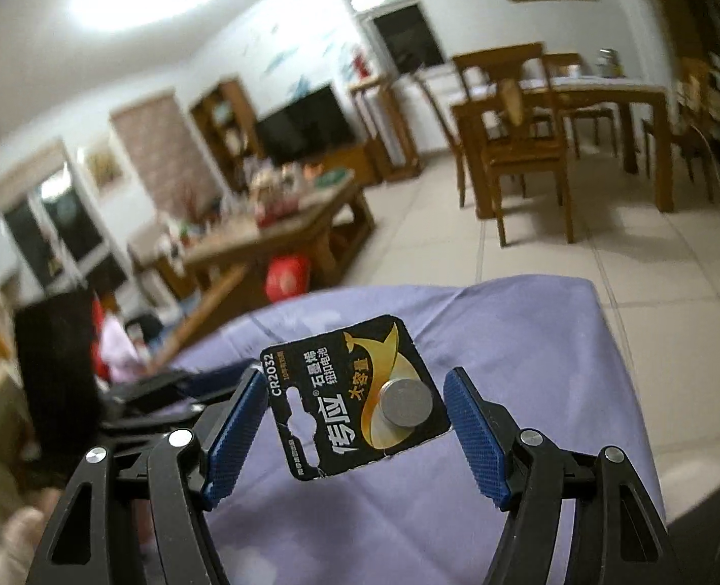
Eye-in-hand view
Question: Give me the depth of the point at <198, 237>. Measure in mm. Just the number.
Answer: 3085

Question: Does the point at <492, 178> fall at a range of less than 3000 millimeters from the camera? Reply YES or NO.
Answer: YES

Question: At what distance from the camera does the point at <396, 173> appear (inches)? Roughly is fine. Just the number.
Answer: 128

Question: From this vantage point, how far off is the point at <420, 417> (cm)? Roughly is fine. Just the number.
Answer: 12

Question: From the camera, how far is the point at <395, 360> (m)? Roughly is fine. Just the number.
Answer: 0.13

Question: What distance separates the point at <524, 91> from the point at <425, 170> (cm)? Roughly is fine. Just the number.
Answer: 219

